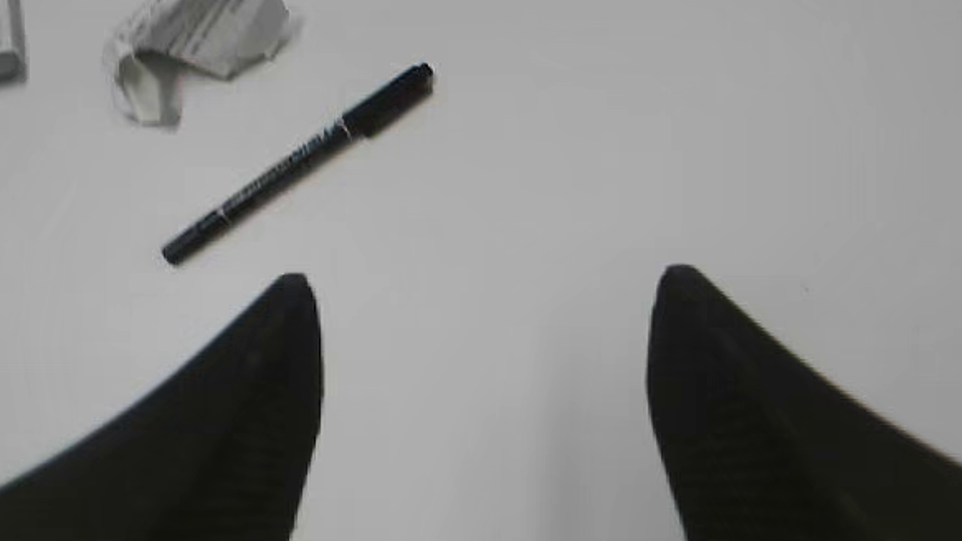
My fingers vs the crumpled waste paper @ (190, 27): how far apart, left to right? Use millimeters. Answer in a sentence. The lateral move that lines the hand up with the crumpled waste paper @ (190, 27) is 124 mm to the left.
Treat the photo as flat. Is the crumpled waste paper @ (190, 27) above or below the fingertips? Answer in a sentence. The crumpled waste paper @ (190, 27) appears above the fingertips in the photo.
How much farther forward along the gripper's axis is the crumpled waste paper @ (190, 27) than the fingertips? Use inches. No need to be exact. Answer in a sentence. Depth-wise, along the approach, the crumpled waste paper @ (190, 27) lies in front of the fingers by 10 in.
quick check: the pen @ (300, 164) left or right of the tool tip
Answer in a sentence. To reach the pen @ (300, 164), the hand has to go left.
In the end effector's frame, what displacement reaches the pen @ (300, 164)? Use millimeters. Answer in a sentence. Measured from the fingertips in the gripper's own frame, the pen @ (300, 164) lies 78 mm to the left, 71 mm down and 219 mm forward.
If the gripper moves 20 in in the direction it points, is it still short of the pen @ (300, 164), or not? nope
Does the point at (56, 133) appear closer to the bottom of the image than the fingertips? Nope.
